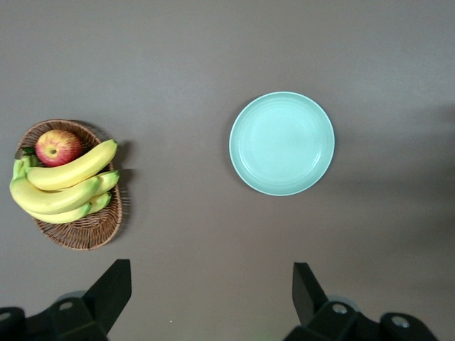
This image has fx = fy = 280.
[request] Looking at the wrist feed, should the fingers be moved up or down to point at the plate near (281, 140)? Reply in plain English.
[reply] It's up.
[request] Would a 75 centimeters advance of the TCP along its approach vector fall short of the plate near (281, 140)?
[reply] No.
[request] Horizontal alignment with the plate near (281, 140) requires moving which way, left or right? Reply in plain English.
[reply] I'm going with right.
